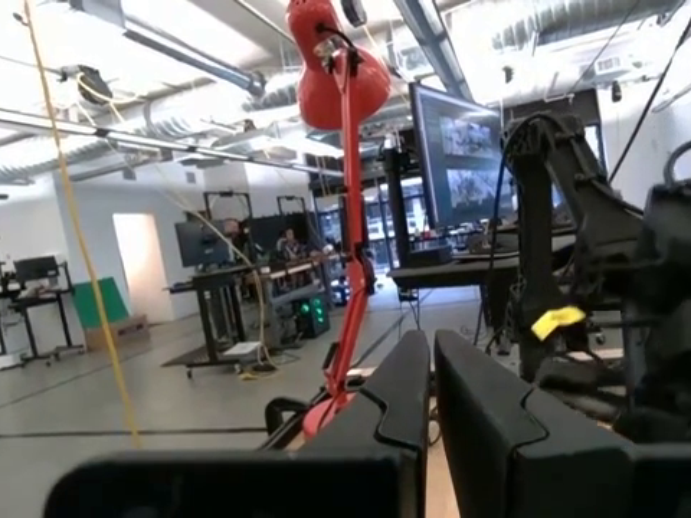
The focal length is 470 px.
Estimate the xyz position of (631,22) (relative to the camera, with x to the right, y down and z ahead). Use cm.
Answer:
(277.4, -230.3, 430.6)

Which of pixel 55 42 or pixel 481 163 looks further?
pixel 55 42

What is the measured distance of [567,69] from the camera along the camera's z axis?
506.2 cm

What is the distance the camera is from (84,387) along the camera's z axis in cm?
489.3

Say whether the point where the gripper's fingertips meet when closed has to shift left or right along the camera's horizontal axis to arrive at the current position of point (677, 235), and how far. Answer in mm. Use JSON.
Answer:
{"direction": "right", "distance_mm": 201}

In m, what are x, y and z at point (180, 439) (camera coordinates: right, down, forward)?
(-1.090, 1.203, 3.165)

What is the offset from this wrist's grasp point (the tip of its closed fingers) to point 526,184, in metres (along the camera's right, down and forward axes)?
(0.219, -0.118, 0.488)

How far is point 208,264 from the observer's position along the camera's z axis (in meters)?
4.738

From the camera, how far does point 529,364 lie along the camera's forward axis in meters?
0.723

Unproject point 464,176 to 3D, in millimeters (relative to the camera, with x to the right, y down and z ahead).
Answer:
(389, -270, 1501)

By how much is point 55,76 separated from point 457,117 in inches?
170.74

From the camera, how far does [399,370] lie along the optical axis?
8.1cm

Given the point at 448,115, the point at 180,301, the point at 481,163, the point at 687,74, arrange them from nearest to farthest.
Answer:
1. the point at 448,115
2. the point at 481,163
3. the point at 687,74
4. the point at 180,301

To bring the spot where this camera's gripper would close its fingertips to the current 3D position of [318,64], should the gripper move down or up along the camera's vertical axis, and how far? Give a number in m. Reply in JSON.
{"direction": "up", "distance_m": 0.238}

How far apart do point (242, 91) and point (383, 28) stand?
1.789m

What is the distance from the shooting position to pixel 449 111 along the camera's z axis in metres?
1.467

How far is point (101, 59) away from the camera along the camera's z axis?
4.420 m

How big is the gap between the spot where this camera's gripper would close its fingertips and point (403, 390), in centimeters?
3.6

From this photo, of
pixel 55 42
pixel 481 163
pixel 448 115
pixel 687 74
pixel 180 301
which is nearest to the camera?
pixel 448 115

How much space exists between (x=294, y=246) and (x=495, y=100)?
9.450 feet

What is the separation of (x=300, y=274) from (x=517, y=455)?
5572 millimetres

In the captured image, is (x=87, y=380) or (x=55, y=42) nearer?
(x=55, y=42)

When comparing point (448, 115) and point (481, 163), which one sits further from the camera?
point (481, 163)

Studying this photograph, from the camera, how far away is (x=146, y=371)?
5.036 meters

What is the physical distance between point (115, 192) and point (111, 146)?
22.75 inches

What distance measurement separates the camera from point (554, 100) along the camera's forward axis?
5.341 meters

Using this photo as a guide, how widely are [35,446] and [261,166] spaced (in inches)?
149.54
